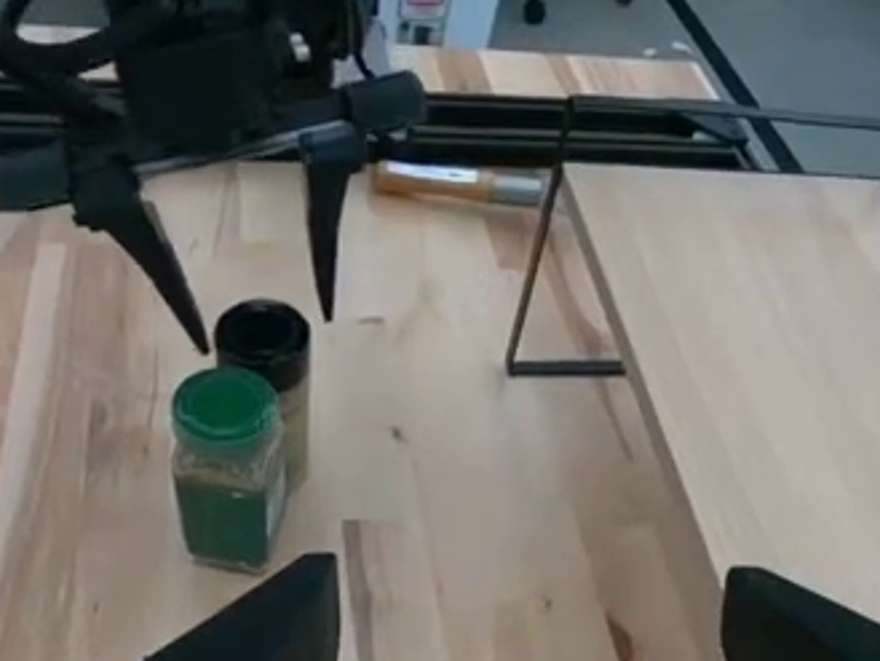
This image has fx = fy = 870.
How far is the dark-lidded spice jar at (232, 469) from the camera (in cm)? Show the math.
Physical span ~ 4.7 cm
Opposite edges: (175, 469), (284, 469)
Span in the image = 284 - 175 = 109 px
Distance = focal length * physical span / span in the image = 870 * 4.7 / 109 = 37.5 cm
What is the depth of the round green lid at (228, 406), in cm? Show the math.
Physical span ~ 4.2 cm
Opposite edges: (175, 406), (276, 406)
Span in the image = 276 - 175 = 101 px
Distance = focal length * physical span / span in the image = 870 * 4.2 / 101 = 36.2 cm
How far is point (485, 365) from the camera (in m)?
0.560
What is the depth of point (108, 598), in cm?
42.3
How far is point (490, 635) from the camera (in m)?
0.441
